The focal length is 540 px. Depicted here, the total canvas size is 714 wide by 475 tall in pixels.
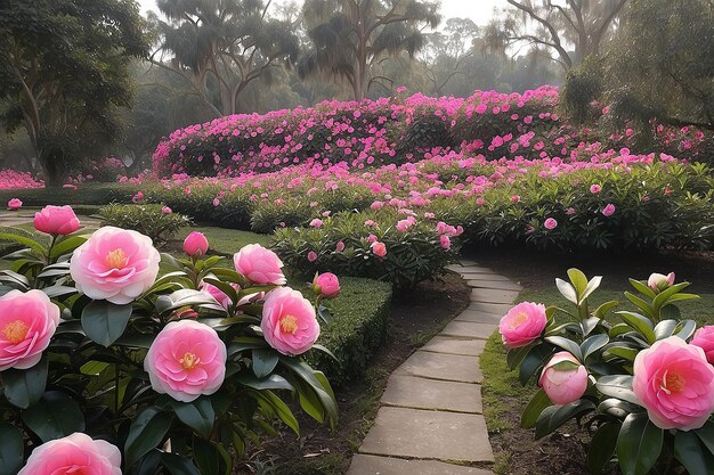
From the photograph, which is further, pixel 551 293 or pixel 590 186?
pixel 590 186

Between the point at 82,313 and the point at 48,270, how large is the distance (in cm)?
33

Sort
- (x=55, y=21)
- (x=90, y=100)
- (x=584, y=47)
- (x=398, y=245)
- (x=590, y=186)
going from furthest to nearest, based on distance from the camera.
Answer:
(x=584, y=47) → (x=90, y=100) → (x=55, y=21) → (x=590, y=186) → (x=398, y=245)

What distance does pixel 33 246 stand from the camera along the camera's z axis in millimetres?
1392

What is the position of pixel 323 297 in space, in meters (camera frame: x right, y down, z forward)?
(-0.10, 0.18, 1.63)

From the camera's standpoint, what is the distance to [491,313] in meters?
3.52

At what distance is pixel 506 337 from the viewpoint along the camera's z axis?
1638 millimetres

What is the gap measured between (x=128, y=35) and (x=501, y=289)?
11821 mm

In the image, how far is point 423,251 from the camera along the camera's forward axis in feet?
12.3

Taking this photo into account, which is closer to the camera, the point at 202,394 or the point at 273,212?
the point at 202,394

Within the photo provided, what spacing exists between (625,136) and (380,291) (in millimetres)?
5047

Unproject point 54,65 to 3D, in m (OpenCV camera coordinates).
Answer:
(-6.04, -3.44, 10.73)

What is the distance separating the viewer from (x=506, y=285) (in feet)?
14.2

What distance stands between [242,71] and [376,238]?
21762 mm

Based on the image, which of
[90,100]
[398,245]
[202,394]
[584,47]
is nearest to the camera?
[202,394]

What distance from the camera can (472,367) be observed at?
2617 mm

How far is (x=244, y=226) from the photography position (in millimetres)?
7137

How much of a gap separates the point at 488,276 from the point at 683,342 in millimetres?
3425

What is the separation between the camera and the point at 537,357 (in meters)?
1.66

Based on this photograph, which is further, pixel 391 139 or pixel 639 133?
pixel 391 139

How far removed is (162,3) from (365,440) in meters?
24.9

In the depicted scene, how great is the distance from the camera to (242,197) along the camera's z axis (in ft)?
23.4

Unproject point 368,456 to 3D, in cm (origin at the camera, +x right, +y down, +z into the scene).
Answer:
(4, 74, 182)
